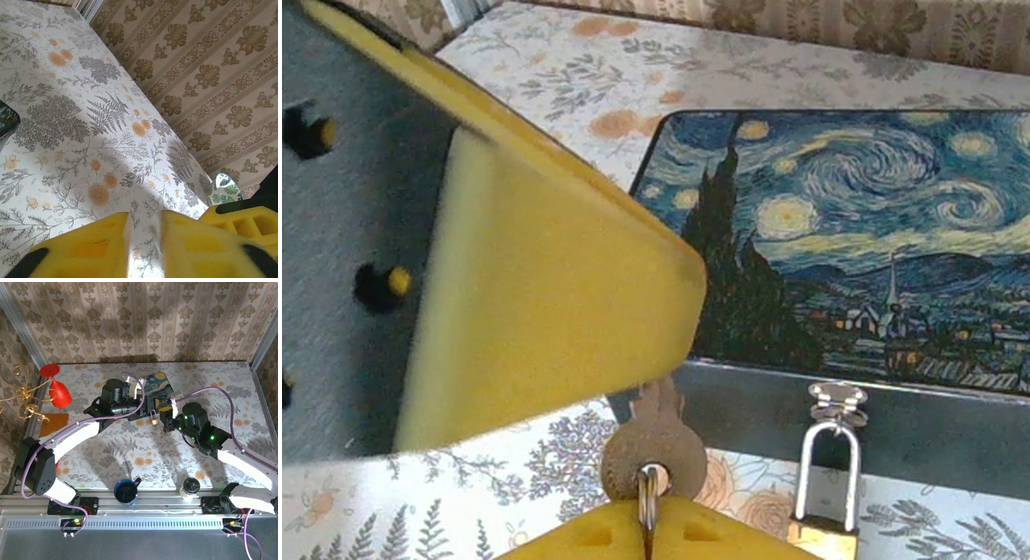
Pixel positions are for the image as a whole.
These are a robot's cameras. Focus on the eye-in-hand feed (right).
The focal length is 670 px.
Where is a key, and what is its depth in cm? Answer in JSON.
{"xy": [655, 444], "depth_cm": 9.4}
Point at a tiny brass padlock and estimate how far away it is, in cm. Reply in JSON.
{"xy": [824, 531], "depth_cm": 28.4}
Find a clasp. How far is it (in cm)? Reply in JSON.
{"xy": [837, 405], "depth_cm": 27.4}
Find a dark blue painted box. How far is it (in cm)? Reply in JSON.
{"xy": [938, 250], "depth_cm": 29.4}
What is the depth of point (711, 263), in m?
0.319
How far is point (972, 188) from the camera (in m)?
0.313
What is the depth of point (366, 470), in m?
0.387
